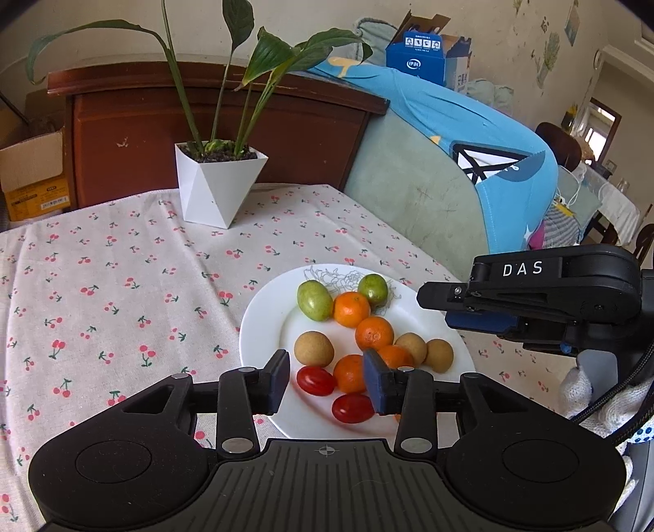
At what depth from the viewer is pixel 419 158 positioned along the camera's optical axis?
0.43 m

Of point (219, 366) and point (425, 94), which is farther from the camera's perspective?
point (425, 94)

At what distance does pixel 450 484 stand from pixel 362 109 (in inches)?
19.32

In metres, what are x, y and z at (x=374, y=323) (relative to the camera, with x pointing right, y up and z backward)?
(0.037, -0.032, -0.239)

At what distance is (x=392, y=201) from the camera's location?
1.616 feet

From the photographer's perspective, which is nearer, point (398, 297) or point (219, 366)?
point (219, 366)

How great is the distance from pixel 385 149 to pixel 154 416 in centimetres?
50.8

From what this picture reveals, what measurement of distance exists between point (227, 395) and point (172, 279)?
202 millimetres

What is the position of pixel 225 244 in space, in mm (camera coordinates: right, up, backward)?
(-109, 41, -310)

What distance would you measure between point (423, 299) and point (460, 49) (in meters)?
0.64

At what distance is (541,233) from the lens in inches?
20.12

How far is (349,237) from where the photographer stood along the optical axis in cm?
39.2

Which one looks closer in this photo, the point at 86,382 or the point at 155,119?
the point at 86,382

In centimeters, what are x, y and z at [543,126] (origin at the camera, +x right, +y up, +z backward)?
(141.0, 102.3, -142.9)

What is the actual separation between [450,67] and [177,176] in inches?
22.16

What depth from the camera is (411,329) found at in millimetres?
283

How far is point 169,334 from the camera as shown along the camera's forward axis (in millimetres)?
209

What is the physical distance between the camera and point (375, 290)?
27.3 centimetres

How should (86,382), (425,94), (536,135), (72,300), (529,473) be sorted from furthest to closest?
1. (425,94)
2. (536,135)
3. (72,300)
4. (86,382)
5. (529,473)

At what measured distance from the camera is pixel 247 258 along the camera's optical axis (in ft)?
1.01

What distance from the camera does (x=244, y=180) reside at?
12.31 inches

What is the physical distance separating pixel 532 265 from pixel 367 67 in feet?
1.72

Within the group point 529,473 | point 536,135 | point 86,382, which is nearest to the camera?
point 529,473
